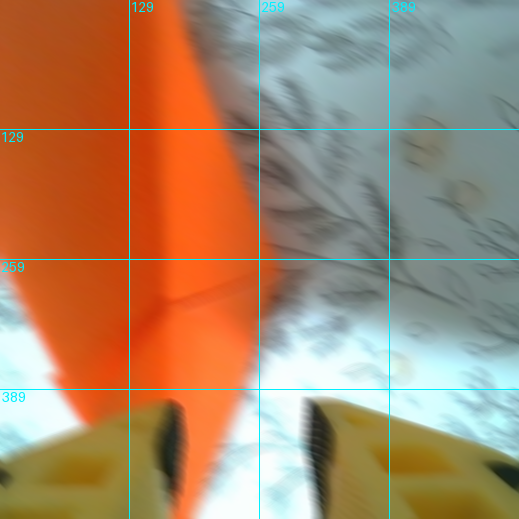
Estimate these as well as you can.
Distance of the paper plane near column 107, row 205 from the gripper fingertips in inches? 2.9 inches.
